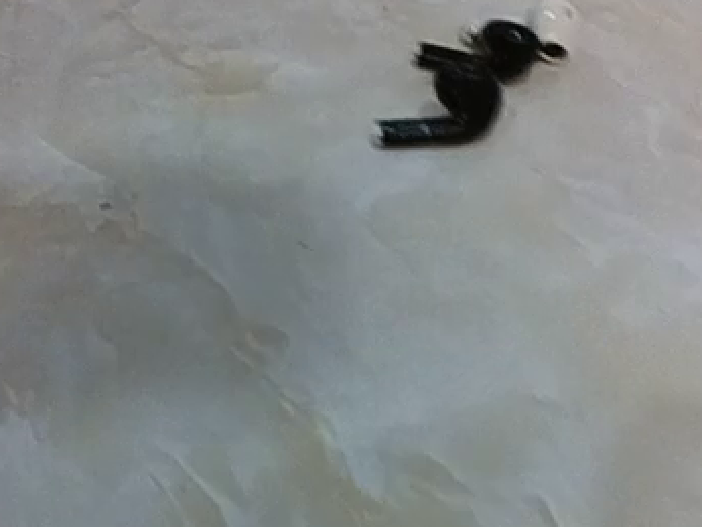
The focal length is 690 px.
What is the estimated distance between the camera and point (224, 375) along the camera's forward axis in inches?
4.85

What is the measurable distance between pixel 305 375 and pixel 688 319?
0.260 ft

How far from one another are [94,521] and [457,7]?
16.5cm

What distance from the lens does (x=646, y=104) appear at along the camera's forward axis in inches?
6.72

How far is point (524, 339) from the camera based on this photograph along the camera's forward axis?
12.8cm

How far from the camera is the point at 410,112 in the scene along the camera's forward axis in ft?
0.54

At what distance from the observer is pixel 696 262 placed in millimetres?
140

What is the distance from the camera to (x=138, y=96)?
0.555 feet

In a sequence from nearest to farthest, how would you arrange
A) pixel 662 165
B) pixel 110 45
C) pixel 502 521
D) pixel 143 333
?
pixel 502 521 < pixel 143 333 < pixel 662 165 < pixel 110 45

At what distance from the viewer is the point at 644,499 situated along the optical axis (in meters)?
0.11

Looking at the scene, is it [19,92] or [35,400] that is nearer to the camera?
[35,400]

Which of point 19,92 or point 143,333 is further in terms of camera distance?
point 19,92

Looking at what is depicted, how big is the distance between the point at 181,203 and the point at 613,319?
0.307 ft

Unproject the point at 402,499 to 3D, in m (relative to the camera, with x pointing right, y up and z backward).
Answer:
(0.009, -0.039, -0.110)

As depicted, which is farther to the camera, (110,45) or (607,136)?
(110,45)

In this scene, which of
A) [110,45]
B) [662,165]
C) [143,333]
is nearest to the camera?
[143,333]

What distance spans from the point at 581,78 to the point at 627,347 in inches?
3.23

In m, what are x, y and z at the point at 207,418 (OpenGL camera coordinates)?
(-0.025, -0.027, -0.119)

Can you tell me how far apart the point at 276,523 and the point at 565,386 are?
58 mm

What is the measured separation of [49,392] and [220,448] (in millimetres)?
36

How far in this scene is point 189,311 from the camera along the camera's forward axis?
0.13m

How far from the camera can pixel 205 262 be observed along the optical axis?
0.453 feet

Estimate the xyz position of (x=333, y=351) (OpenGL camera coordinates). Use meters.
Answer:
(-0.003, -0.016, -0.127)
